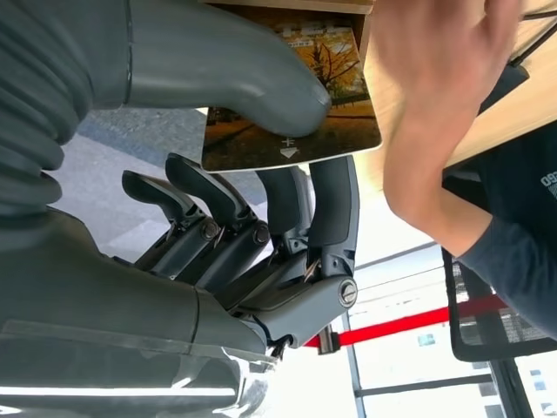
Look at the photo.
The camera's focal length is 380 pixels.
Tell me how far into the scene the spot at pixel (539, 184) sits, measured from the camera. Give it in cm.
49.0 cm.
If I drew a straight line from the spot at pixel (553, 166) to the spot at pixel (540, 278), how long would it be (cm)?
16.7 cm.
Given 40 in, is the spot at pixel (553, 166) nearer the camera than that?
Yes.
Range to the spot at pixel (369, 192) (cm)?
51.8 cm.
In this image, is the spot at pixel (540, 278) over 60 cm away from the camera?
No.
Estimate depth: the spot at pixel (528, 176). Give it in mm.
504 mm.
